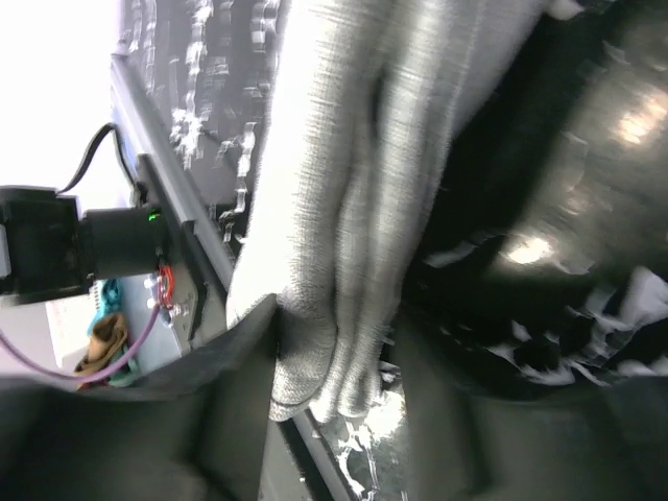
What margin of depth does the point at (239, 154) have over the point at (547, 175)? Roughly is fine. Reply in plain English.
Behind the point at (547, 175), at a greater camera distance, sits the point at (239, 154), by 145 mm.
What margin of depth does the point at (257, 160) have over the point at (225, 333)? Roughly is fine. Reply in plain English.
Behind the point at (225, 333), at a greater camera distance, sits the point at (257, 160), by 125 mm.
is the point at (350, 118) further away than 80 mm from cam
Yes or no?
Yes
What's the z-distance of the point at (609, 268) from the camera? Roughly is fine. Reply in plain English.
From where the picture was taken, the point at (609, 268) is about 95 mm away.
